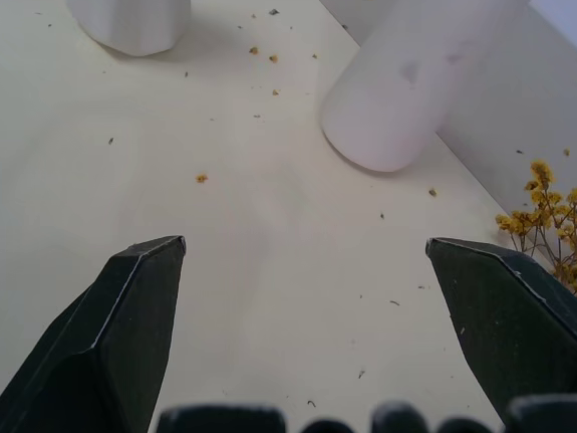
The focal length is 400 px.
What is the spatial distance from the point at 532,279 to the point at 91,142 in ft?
0.835

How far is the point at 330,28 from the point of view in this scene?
1.485 ft

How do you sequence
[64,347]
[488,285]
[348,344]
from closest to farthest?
[64,347] → [488,285] → [348,344]

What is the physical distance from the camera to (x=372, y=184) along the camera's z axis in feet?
1.109

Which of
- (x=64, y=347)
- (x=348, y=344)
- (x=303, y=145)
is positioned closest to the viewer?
(x=64, y=347)

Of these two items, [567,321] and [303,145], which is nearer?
[567,321]

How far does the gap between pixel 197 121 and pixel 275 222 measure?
100mm

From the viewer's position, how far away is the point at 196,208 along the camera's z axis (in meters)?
0.256

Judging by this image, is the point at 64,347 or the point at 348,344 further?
the point at 348,344

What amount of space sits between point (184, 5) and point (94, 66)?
0.080 m

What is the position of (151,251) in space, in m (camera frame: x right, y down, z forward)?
(-0.029, 0.007, 0.082)

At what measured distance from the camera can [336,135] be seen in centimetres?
31.8

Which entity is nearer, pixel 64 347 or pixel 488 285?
pixel 64 347

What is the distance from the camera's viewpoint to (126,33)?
262 mm

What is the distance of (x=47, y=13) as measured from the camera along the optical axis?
29.5cm

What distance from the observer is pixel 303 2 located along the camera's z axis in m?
0.459

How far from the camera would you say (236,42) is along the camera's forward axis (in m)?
0.367

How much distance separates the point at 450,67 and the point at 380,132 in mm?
65

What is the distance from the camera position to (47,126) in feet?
0.801

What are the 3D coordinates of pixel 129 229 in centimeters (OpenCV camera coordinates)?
(-9.2, 0.8, 22.8)

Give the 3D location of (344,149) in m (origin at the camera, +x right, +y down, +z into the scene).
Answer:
(0.045, -0.054, 0.321)

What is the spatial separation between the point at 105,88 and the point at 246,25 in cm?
17.1

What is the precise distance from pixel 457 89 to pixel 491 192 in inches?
7.21
